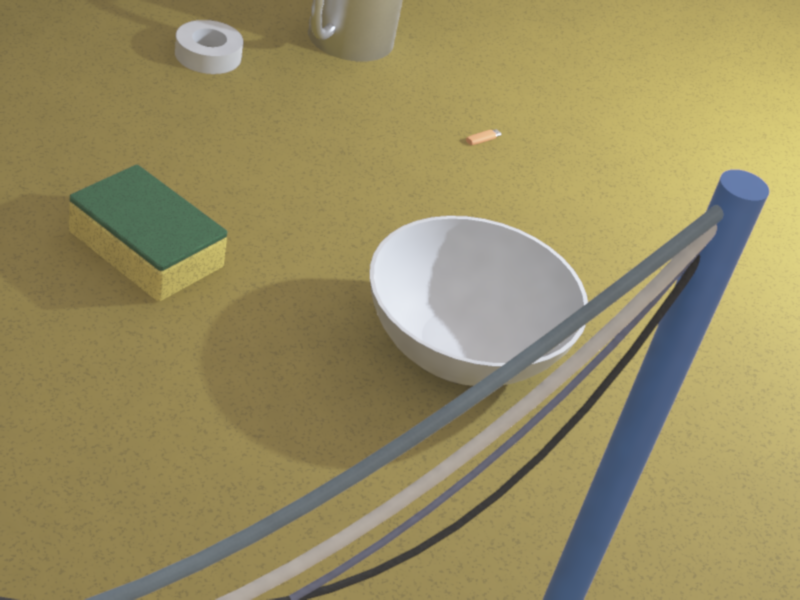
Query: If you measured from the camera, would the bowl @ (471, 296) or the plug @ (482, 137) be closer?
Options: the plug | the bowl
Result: the bowl
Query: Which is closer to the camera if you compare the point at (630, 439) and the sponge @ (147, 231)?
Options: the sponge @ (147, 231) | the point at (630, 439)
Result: the point at (630, 439)
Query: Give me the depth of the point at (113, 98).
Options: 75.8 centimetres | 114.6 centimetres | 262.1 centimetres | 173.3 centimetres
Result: 114.6 centimetres
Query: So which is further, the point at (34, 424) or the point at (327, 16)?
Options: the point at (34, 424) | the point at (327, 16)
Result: the point at (327, 16)
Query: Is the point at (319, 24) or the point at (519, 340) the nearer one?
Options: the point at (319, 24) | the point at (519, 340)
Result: the point at (519, 340)
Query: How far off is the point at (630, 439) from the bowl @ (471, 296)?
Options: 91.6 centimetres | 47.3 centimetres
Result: 47.3 centimetres
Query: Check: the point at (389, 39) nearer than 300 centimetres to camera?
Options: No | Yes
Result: Yes
